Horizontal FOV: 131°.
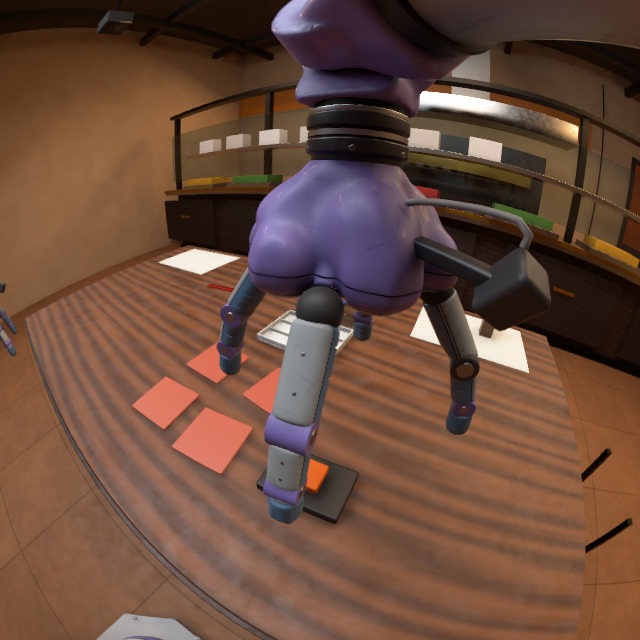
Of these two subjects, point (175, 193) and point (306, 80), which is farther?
point (175, 193)

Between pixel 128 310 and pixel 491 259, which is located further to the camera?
pixel 491 259

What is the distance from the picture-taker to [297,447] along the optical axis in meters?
0.119

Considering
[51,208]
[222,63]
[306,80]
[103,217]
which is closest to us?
[306,80]

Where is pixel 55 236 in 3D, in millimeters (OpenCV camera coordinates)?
(-3636, -1148, 2481)

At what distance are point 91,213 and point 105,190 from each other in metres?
0.403

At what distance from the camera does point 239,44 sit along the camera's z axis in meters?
2.925

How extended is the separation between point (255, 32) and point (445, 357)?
225.51 inches

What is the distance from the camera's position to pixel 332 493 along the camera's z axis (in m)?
0.343

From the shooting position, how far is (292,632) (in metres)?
0.176

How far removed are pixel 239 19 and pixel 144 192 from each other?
329.0 cm

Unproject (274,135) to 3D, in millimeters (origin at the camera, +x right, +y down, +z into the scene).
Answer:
(-450, -1824, 2319)

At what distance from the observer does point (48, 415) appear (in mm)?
1130

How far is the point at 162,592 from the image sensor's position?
559mm

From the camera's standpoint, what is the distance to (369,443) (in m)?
0.444

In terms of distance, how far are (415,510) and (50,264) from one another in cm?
457.7

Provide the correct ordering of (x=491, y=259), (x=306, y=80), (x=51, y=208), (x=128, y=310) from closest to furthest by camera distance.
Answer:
(x=306, y=80) → (x=128, y=310) → (x=491, y=259) → (x=51, y=208)

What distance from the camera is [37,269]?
7.712ft

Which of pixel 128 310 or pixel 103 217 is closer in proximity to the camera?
pixel 128 310

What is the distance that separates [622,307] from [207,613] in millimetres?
3636

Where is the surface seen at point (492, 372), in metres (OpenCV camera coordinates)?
(0.437, 0.133, 0.606)

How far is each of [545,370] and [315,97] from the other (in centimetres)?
85.1

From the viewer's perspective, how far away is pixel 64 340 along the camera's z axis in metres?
0.622
